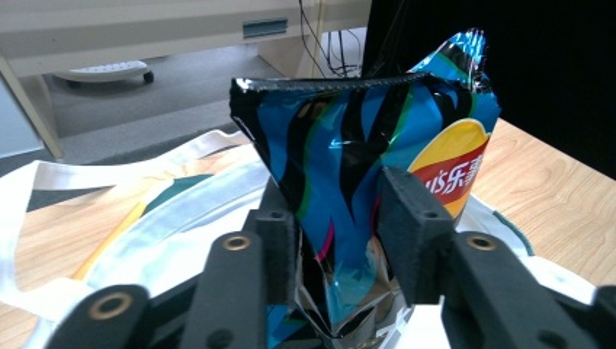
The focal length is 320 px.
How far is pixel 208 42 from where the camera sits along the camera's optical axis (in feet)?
4.22

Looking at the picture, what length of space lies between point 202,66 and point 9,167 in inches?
41.87

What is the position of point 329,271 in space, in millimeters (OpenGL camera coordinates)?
(5, -26, -84)

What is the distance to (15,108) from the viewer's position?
3.306ft

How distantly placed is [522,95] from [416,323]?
1250 mm

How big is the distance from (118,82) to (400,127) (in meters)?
1.90

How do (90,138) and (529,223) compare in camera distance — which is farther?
(90,138)

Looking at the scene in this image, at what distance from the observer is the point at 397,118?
89 mm

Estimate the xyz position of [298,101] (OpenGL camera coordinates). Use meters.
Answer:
(-0.002, 0.017, -0.071)

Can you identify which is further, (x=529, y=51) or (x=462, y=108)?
(x=529, y=51)

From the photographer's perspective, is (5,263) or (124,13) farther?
(124,13)

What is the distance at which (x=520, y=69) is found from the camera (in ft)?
3.71

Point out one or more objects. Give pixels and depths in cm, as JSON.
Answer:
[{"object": "chip bag", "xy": [363, 146], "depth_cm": 8.6}]

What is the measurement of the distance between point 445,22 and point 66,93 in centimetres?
178.7

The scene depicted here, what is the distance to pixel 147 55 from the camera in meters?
1.18

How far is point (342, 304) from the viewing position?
0.278ft

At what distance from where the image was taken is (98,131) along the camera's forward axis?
4.393 ft

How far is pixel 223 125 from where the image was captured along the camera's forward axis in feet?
4.75
